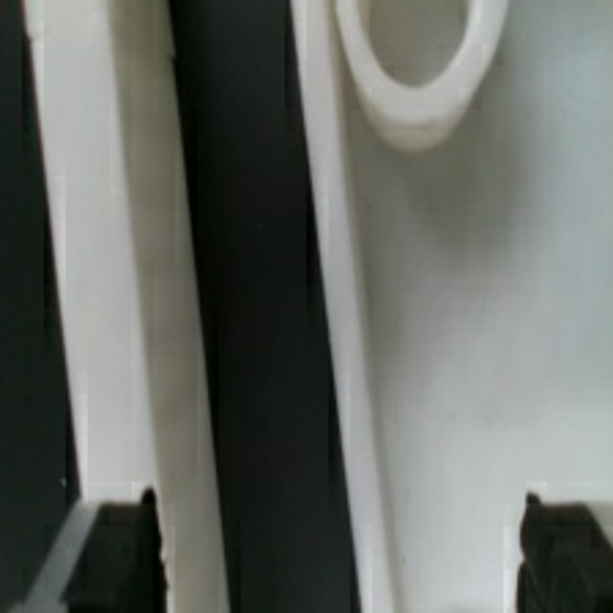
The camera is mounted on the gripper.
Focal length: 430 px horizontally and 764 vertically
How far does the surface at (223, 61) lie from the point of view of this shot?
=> approximately 122 millimeters
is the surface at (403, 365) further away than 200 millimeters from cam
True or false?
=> false
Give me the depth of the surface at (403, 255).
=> approximately 113 millimeters
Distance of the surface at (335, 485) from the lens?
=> approximately 121 millimeters
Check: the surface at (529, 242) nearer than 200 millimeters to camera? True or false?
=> true
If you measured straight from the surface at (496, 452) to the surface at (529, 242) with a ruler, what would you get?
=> approximately 31 millimeters
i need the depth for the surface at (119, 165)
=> approximately 98 millimeters
